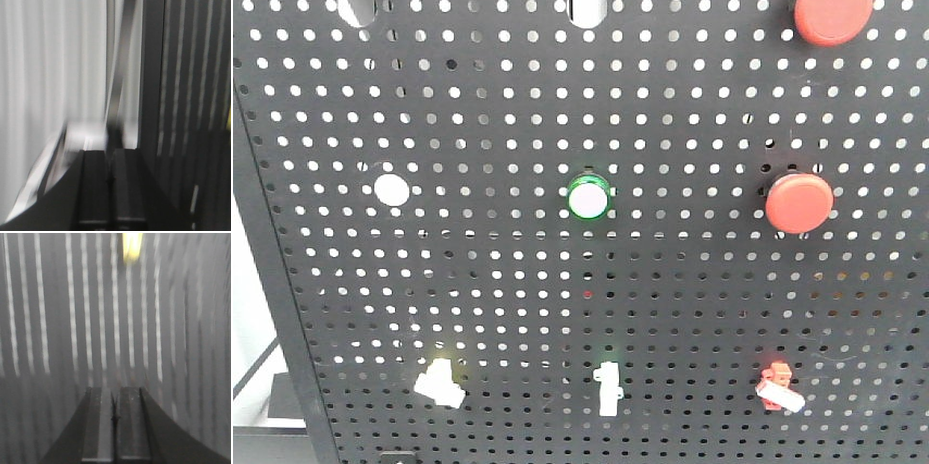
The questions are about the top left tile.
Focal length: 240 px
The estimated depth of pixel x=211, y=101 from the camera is 30.4 centimetres.
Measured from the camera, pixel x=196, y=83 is 29.8 centimetres away.
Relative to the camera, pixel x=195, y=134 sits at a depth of 30.7 centimetres.
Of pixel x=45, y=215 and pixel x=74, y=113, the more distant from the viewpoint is pixel x=74, y=113.
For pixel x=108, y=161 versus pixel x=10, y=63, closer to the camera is pixel x=108, y=161.
